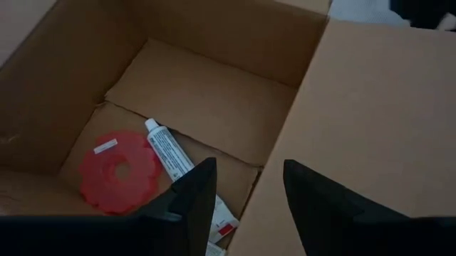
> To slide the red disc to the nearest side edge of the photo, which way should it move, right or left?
left
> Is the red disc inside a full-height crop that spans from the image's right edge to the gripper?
no
